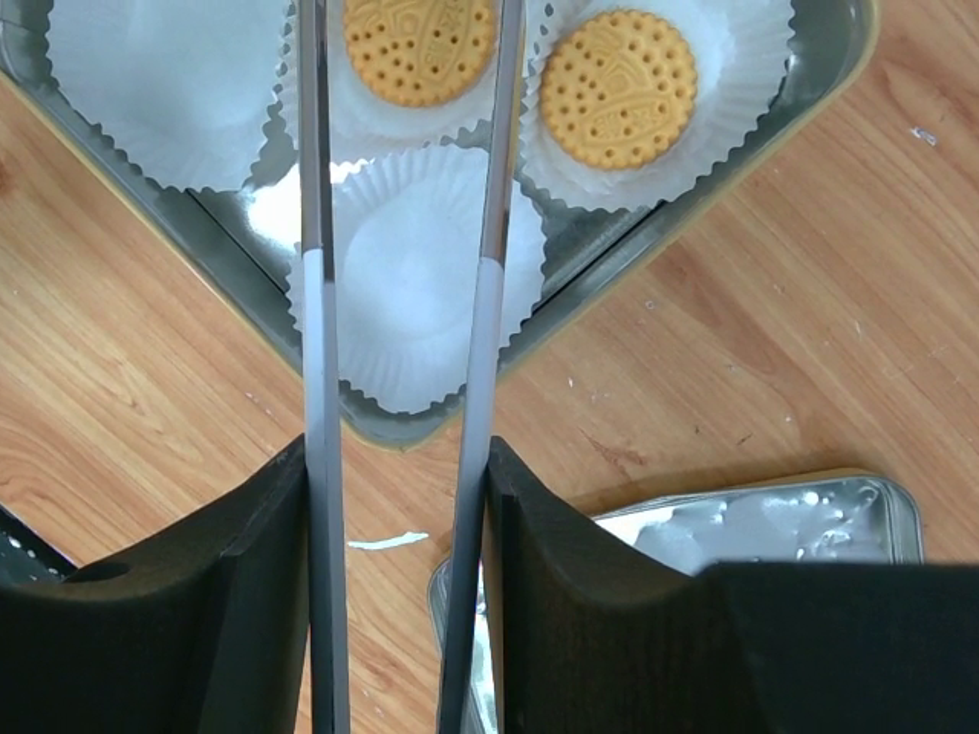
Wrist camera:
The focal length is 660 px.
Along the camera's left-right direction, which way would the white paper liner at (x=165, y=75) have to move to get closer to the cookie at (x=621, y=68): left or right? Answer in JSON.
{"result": "right"}
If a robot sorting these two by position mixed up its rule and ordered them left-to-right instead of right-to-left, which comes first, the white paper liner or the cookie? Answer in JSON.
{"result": "the white paper liner"}
